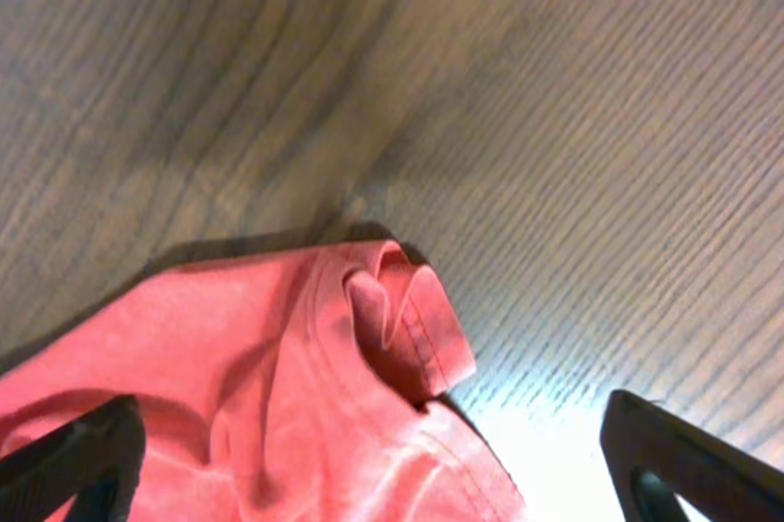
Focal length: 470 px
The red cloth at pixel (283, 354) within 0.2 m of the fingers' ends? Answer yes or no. yes
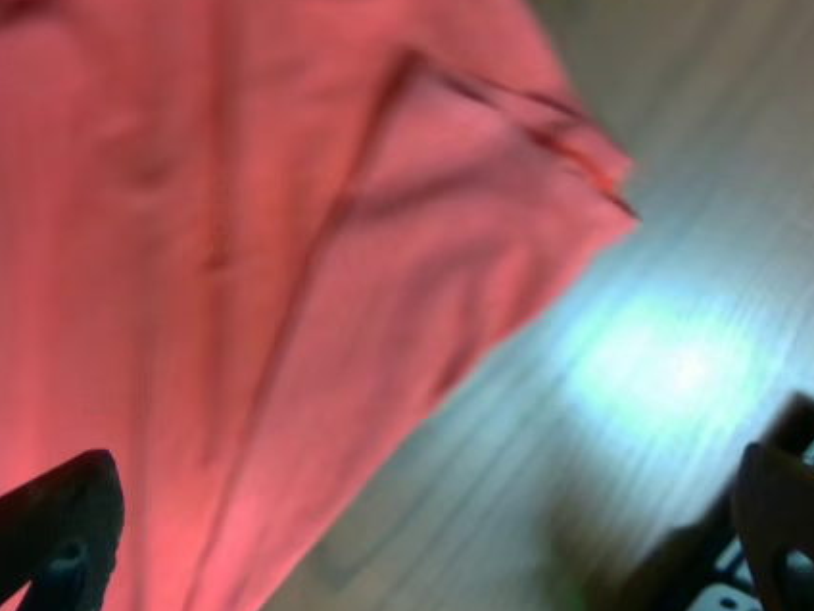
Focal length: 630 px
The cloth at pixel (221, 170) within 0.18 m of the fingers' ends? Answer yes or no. no
